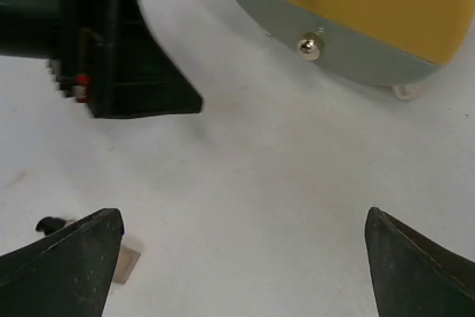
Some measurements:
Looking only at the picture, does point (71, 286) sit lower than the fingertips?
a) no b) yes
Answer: b)
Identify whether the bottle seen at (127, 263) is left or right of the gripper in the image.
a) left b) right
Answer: a)
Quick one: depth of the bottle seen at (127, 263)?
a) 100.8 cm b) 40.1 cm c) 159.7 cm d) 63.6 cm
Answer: b)
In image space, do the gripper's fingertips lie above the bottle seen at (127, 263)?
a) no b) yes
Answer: b)
